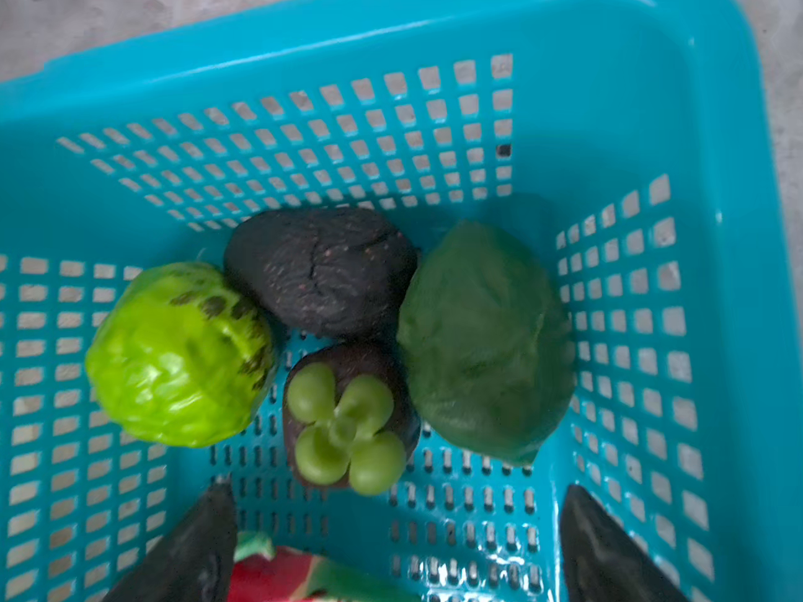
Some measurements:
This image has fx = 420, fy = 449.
farther object (the avocado at (x=321, y=271) | the dark green fruit at (x=487, y=342)) - The avocado.
gripper opening for the dark green fruit at (x=487, y=342) - 0.067 m.
the lime-green bumpy fruit at (x=180, y=353) - width - 0.068 m.
Distance (the avocado at (x=321, y=271), the dark green fruit at (x=487, y=342)) - 0.074 m.
more distant: the basket at (x=341, y=33) or the lime-green bumpy fruit at (x=180, y=353) - The lime-green bumpy fruit.
